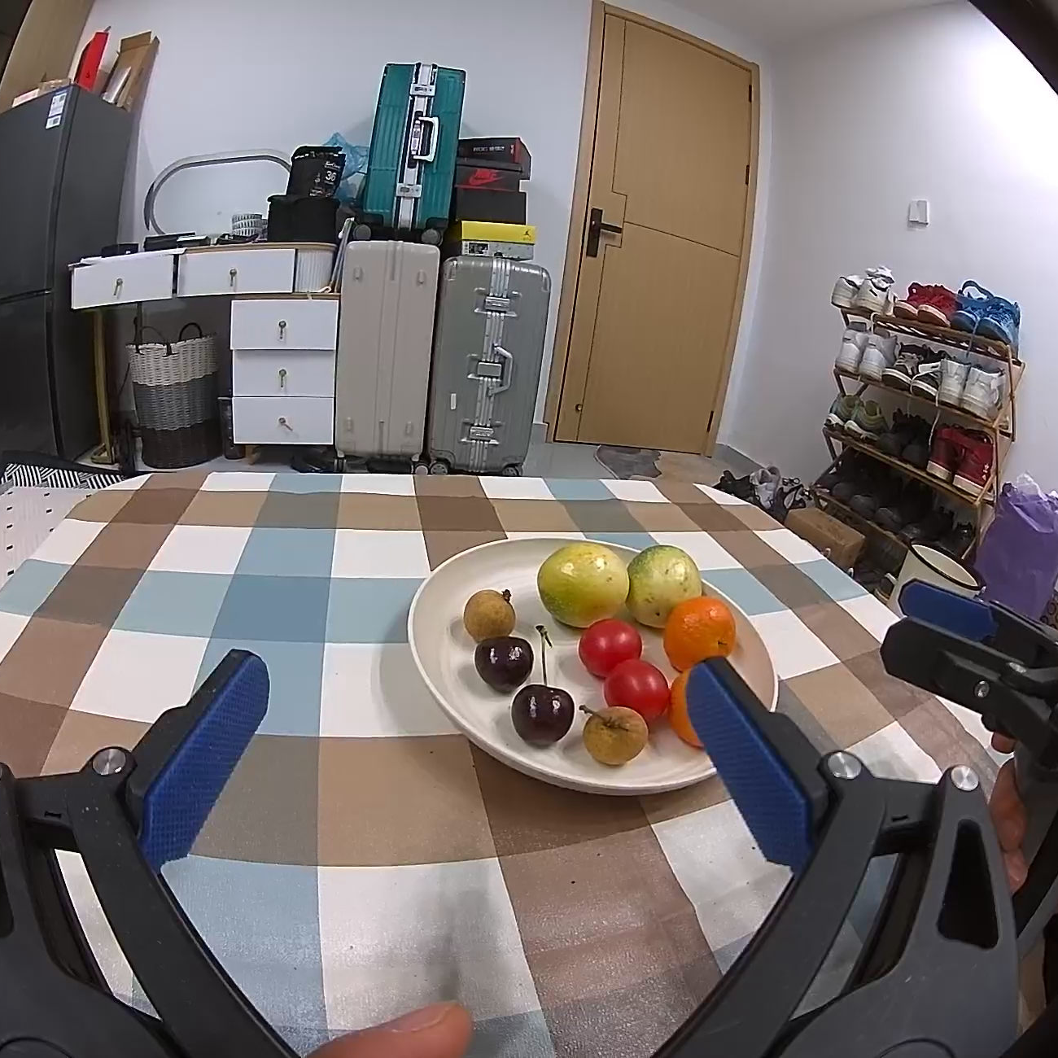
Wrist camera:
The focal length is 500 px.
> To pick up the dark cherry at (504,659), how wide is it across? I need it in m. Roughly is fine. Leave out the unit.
0.03
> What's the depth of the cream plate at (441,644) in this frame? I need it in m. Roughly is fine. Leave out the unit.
0.29
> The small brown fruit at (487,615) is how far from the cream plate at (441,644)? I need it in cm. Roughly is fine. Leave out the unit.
3
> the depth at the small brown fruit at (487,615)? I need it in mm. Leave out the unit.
287
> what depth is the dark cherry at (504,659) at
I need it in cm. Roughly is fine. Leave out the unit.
26
